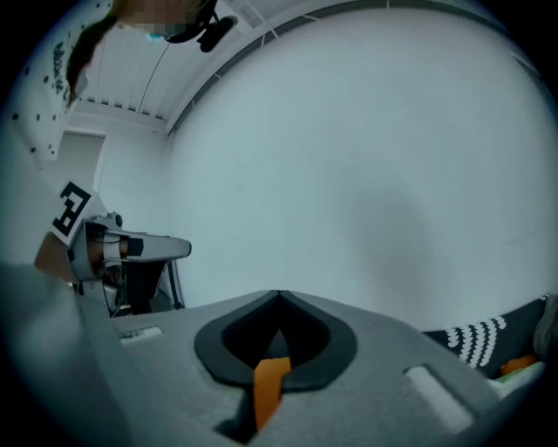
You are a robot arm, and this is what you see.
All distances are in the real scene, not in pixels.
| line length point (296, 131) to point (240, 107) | 541mm |
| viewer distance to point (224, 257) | 710mm |
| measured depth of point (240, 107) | 679mm |
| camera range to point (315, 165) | 446mm |
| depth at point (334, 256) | 412mm |
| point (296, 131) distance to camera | 481mm |
